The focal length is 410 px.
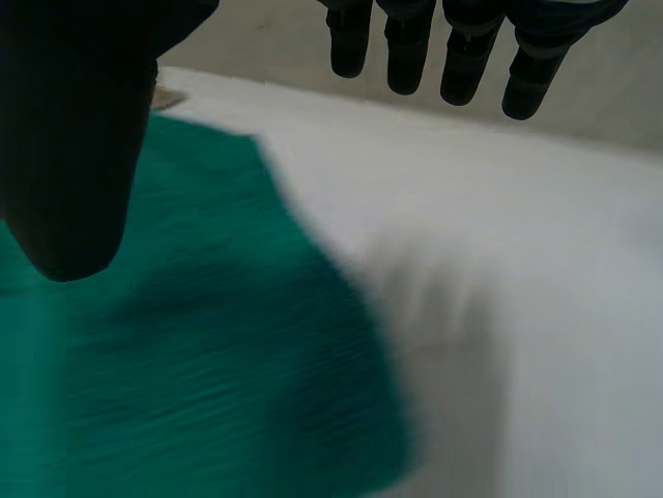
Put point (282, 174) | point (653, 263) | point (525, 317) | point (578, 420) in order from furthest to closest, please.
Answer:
point (282, 174), point (653, 263), point (525, 317), point (578, 420)

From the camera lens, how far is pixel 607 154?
0.524 meters

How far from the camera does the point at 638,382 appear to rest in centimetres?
20.0

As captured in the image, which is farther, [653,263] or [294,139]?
[294,139]

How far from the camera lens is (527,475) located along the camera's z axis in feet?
0.540

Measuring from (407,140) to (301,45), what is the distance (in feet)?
1.055

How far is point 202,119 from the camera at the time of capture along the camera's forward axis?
0.518 meters

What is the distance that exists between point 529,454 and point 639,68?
55.6cm

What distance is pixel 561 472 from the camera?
0.166 metres

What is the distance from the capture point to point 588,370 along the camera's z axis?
0.203 m

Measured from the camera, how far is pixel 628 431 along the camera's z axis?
0.593ft

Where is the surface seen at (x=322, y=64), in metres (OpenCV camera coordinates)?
(-0.009, -0.307, 0.693)

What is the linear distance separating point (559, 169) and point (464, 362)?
1.127 ft

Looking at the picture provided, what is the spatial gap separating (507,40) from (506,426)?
553 millimetres

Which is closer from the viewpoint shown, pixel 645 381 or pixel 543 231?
pixel 645 381

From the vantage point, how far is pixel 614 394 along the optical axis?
19.4 centimetres

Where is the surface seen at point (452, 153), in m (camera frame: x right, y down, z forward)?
(0.144, -0.107, 0.471)

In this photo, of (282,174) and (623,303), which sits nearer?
(623,303)

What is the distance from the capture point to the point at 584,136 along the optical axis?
0.569 m

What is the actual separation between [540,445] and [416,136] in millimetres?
413

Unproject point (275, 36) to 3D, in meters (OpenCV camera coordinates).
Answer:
(-0.092, -0.363, 0.708)

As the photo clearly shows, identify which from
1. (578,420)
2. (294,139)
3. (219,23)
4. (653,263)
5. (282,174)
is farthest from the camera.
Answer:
(219,23)

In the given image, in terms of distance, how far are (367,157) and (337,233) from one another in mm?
168
